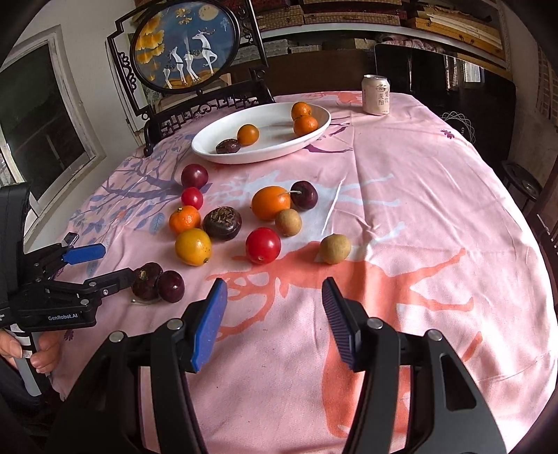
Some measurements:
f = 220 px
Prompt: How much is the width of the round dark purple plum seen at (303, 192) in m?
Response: About 0.027 metres

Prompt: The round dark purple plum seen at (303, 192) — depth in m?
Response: About 0.213 metres

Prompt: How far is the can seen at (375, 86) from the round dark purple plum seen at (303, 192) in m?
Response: About 0.351 metres

